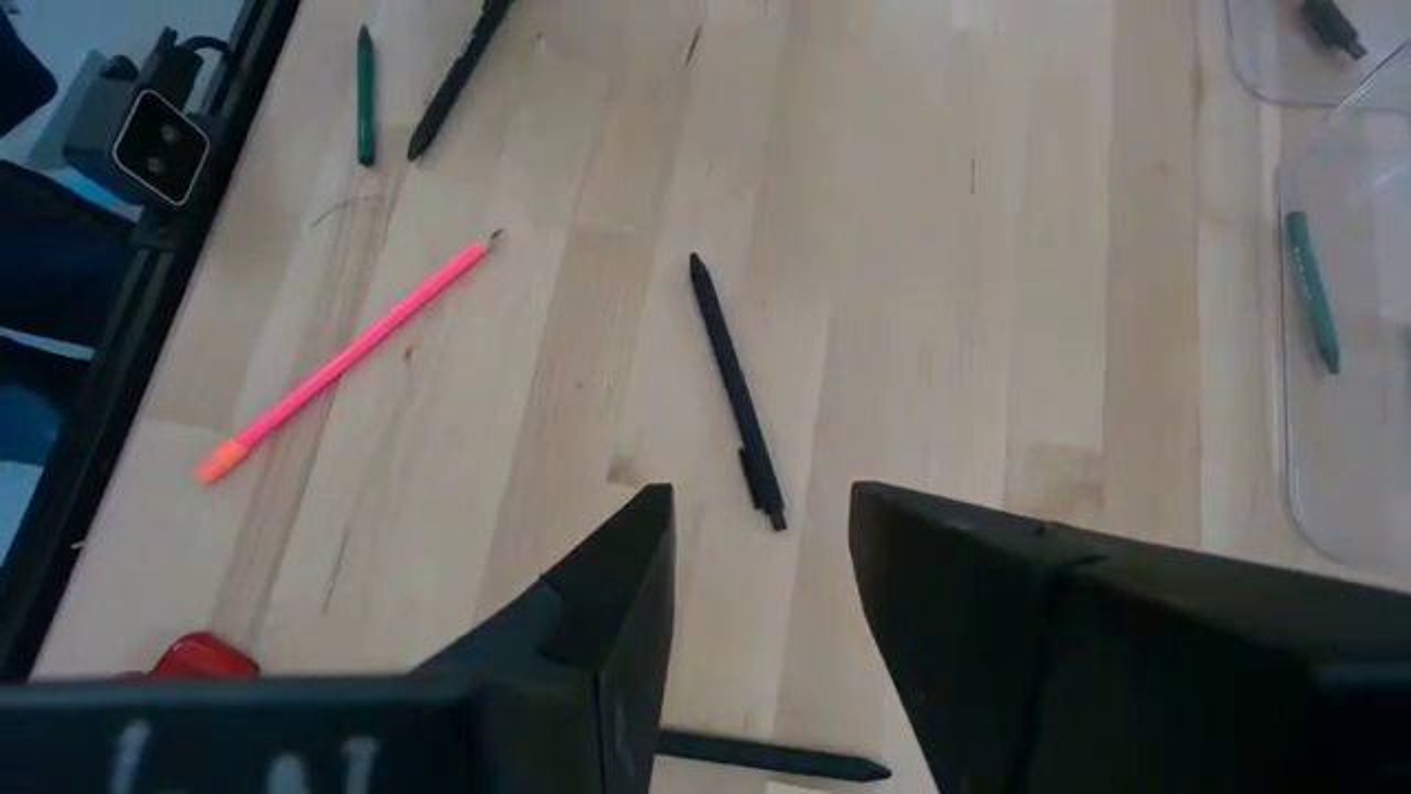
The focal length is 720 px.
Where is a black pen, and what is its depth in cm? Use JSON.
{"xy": [766, 497], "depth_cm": 33.7}
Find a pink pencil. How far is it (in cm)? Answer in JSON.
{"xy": [232, 451], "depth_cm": 34.0}
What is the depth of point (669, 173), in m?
0.39
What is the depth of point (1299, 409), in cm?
35.5
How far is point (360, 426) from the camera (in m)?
0.35
